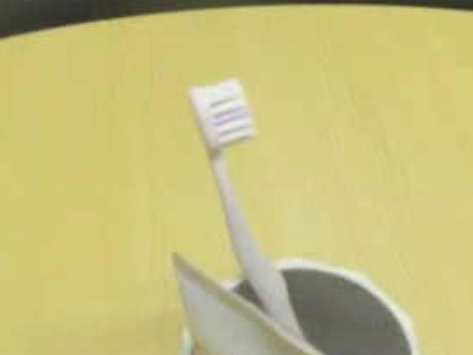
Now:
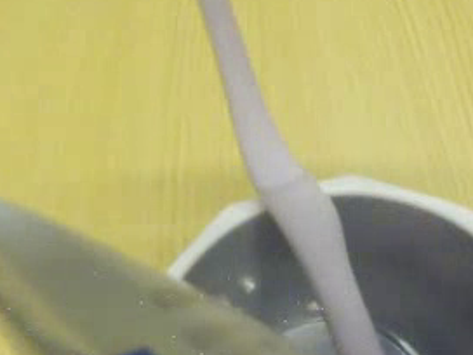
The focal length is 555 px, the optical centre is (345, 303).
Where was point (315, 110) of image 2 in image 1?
[259, 199]
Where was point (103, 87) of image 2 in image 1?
[97, 182]
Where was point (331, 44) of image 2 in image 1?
[267, 145]
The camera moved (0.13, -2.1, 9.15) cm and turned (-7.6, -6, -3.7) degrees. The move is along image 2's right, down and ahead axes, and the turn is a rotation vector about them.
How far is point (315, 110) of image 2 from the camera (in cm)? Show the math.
In image 1: (259, 199)
Lens distortion: too large to triangulate
Estimated depth: about 25.0 cm
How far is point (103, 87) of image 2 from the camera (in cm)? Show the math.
In image 1: (97, 182)
Lens distortion: too large to triangulate
Estimated depth: about 24.5 cm
